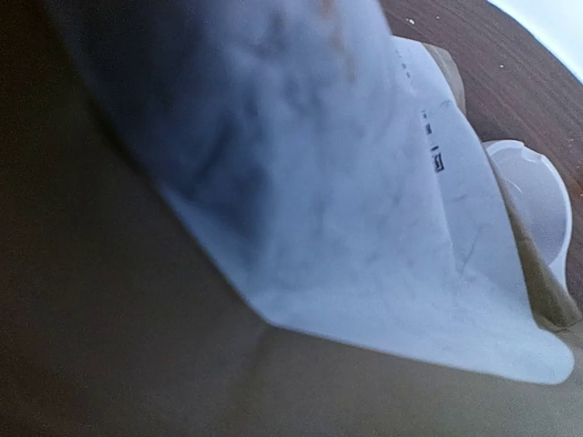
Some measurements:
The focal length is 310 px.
The distance from the camera to pixel [552, 126] is 12 inches.
The scene depth at pixel [548, 158] is 12 inches.
Seen from the camera, pixel [525, 27] lies at a depth of 14 inches.
